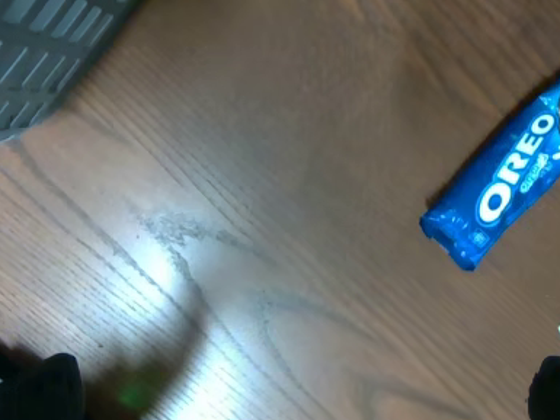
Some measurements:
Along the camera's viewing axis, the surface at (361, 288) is 37.4 cm out.
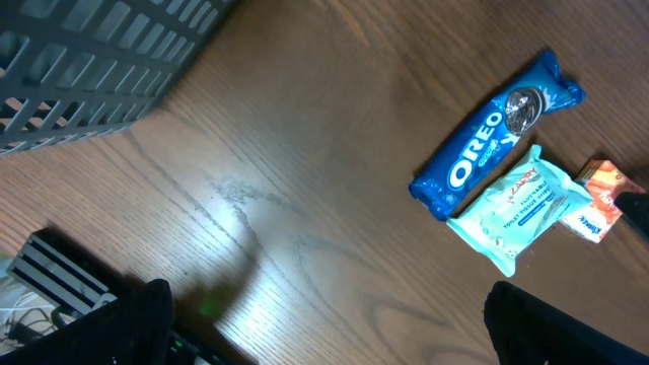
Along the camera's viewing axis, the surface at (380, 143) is 35.8 cm out.
